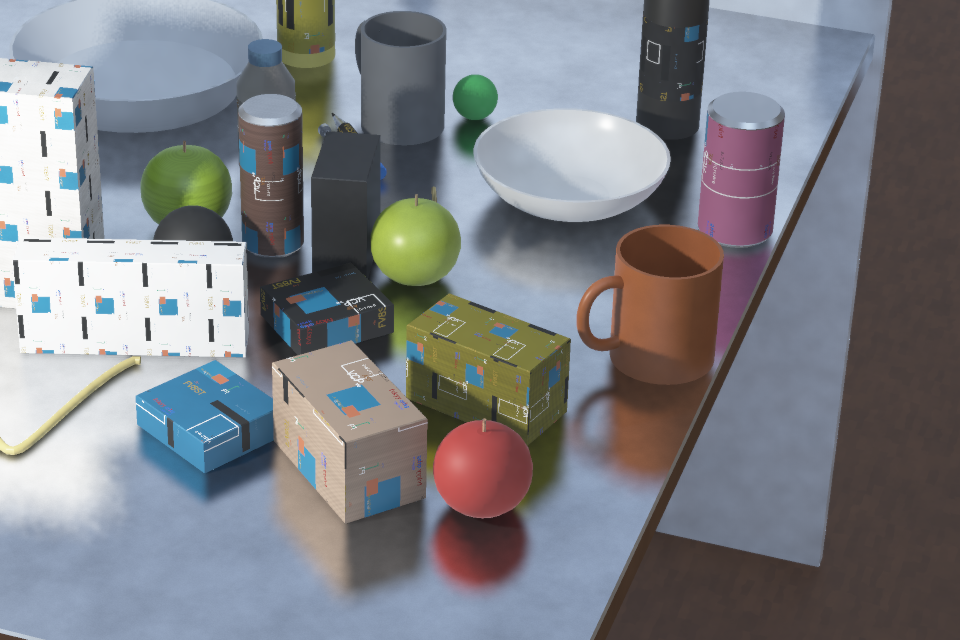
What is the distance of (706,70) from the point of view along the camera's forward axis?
2424 millimetres

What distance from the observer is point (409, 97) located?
2251 millimetres

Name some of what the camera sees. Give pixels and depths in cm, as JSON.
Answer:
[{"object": "box", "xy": [131, 297], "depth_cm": 193.5}]

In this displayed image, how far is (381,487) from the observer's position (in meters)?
1.78

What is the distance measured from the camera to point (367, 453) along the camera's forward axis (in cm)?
176.1

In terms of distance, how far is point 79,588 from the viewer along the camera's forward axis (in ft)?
5.62

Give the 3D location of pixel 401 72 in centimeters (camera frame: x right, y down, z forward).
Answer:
(-7.1, -22.5, 223.7)

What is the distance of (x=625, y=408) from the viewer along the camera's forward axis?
6.297 ft

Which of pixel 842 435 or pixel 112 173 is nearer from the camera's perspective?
pixel 112 173

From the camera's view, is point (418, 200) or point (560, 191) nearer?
point (418, 200)

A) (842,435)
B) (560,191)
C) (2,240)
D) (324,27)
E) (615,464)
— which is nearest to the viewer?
(615,464)

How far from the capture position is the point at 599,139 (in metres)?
2.25

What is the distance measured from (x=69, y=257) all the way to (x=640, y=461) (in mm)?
473

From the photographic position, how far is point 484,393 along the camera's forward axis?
1.87 metres

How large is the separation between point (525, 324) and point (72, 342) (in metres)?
0.37

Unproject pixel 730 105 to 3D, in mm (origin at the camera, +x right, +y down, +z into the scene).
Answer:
(213, -183, 2095)

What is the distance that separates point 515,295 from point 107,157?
432 millimetres

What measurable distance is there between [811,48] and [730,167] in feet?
1.40
